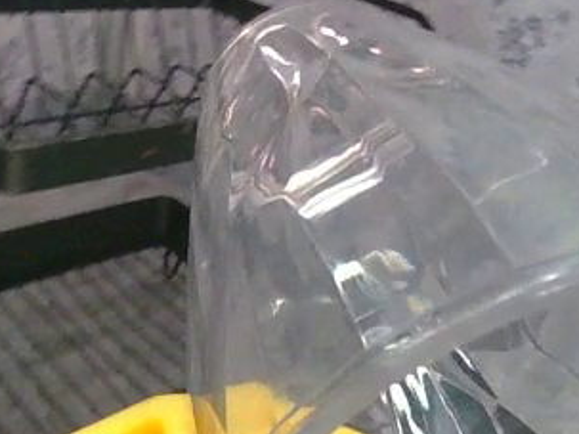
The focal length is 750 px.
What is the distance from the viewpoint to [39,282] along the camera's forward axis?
0.580m

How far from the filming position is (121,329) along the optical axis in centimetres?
55.5

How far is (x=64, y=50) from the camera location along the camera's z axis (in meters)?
0.785

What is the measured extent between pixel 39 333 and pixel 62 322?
0.021 m

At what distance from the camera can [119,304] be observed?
1.905 ft

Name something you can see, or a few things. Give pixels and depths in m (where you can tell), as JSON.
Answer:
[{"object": "glass wall", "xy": [404, 218]}, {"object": "rack", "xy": [23, 159], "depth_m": 0.230}]

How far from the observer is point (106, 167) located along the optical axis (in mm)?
256

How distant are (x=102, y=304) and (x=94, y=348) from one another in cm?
5.3

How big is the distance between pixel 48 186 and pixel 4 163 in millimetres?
18

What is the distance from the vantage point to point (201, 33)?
2.592ft

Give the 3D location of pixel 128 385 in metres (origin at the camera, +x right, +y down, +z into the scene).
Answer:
(-0.109, 0.113, 0.507)

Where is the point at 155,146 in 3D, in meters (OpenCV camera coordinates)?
(-0.049, -0.026, 0.268)

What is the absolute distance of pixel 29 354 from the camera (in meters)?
0.509

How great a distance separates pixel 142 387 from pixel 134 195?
275 millimetres

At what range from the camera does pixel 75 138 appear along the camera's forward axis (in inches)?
9.52
